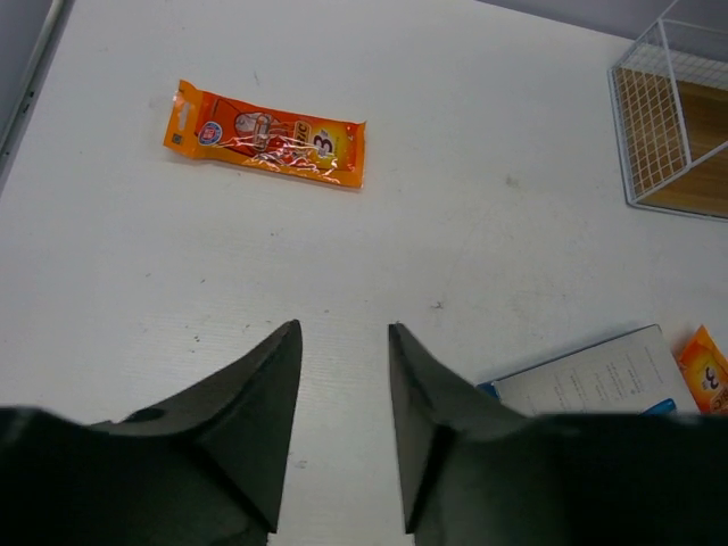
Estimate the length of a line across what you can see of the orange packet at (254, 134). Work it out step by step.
True size ≈ 18.3 cm
Opposite edges: (171, 115), (363, 160)
Size in the image = √((363 - 171)² + (160 - 115)²) = 197 px
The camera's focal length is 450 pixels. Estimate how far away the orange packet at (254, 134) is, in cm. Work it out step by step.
Depth = focal length × true size / size in the image = 450 × 18.3 / 197 = 41.8 cm
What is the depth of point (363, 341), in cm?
40.2
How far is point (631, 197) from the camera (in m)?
0.51
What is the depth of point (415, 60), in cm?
51.3
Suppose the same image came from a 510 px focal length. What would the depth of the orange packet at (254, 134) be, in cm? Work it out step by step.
Depth = focal length × true size / size in the image = 510 × 18.3 / 197 = 47.4 cm
